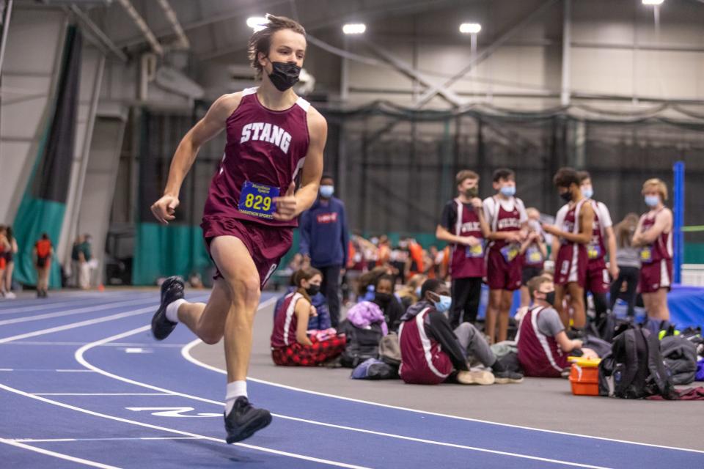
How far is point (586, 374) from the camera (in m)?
7.43
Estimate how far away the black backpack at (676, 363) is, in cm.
817.2
